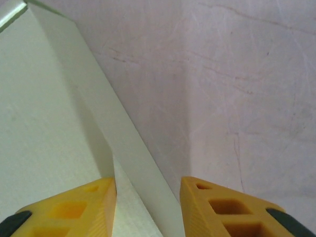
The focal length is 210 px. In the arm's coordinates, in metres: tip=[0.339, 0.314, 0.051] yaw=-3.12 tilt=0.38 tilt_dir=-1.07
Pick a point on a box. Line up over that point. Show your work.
Box: pixel (31, 115)
Spot straight below the gripper: (150, 181)
Error right in the picture ≈ -0.055 m
Error up in the picture ≈ 0.032 m
Picture right, in the arm's axes = (cos(yaw), sin(yaw)) = (cos(-3.12), sin(-3.12)) = (-1.000, -0.022)
Picture up, in the arm's axes = (-sin(yaw), cos(yaw)) = (0.022, -1.000)
Move = error right × picture right + error up × picture up = -0.055 × (-1.000, -0.022) + 0.032 × (0.022, -1.000) = (0.056, -0.031) m
New position = tip + move = (0.339, 0.314) + (0.056, -0.031) = (0.395, 0.283) m
Length of the move = √(0.056² + (-0.031)²) = 0.064 m
Already lined up (within 0.02 m)? 0.064 ≥ 0.02, so no
